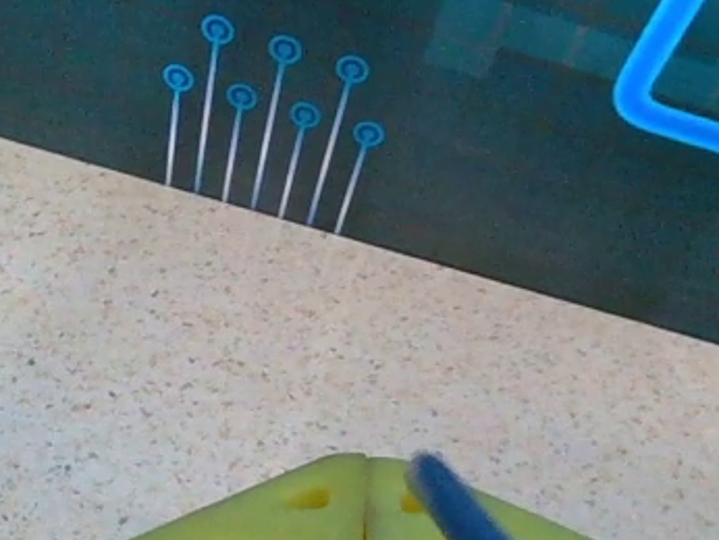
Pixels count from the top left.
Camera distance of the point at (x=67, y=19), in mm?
About 425 mm.
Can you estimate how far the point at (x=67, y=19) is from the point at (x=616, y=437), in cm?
Looks like 38.3 cm.
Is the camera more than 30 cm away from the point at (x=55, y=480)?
Yep
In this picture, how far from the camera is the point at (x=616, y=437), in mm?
Looks like 468 mm.
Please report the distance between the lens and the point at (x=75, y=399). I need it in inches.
16.1 in, roughly.
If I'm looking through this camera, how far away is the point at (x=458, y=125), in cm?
Somewhere near 43.5 cm.
